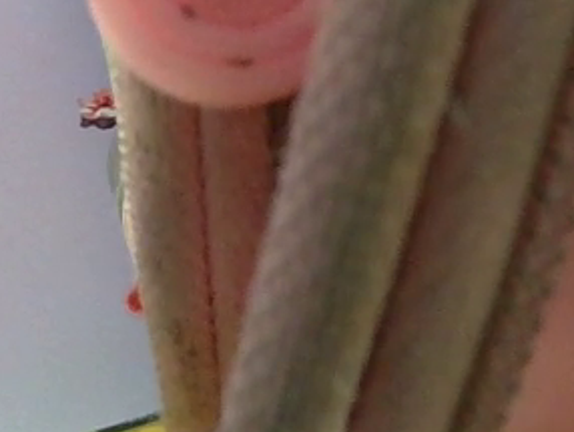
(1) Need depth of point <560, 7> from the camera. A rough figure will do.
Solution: Maybe 0.05 m.
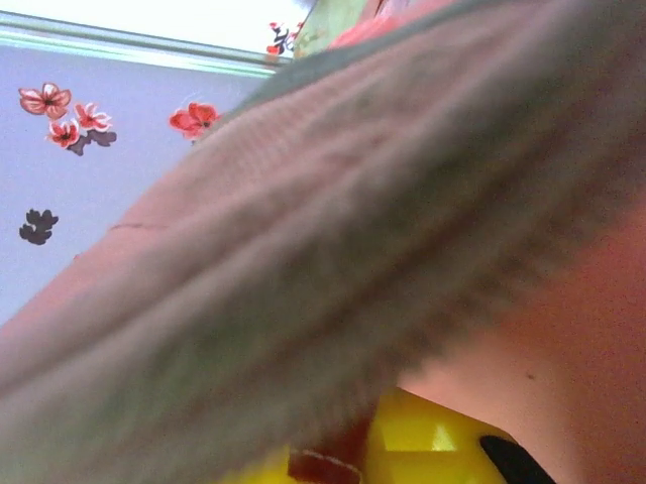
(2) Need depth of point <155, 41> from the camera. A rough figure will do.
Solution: Maybe 0.66 m.
